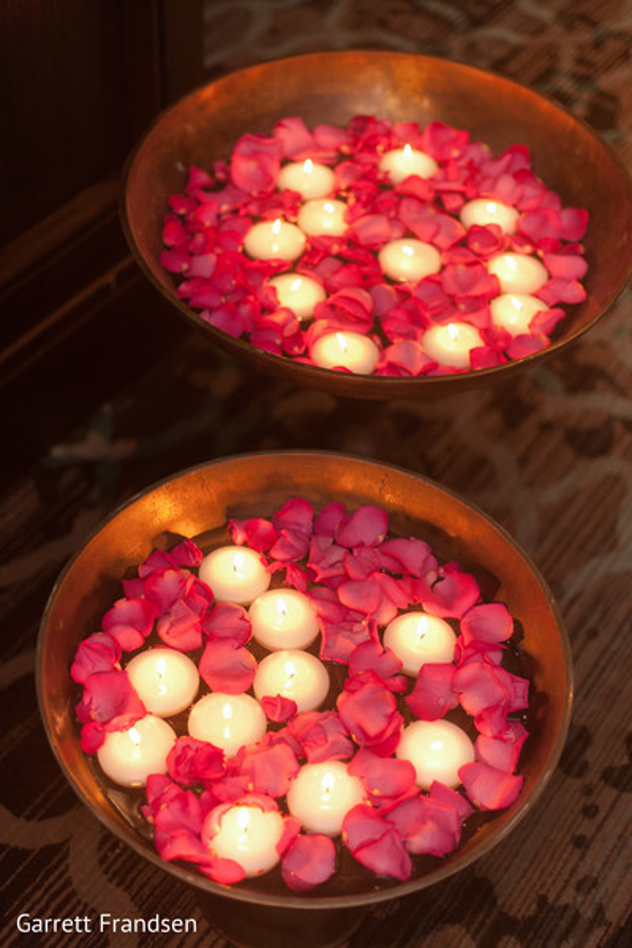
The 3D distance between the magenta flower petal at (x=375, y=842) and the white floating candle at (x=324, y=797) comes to 4.3 cm.
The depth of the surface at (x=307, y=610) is 95.2 cm.
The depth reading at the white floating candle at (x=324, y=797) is 87.6 cm.
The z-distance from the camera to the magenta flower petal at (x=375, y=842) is 85.0 cm.
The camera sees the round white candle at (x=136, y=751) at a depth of 88.4 cm.
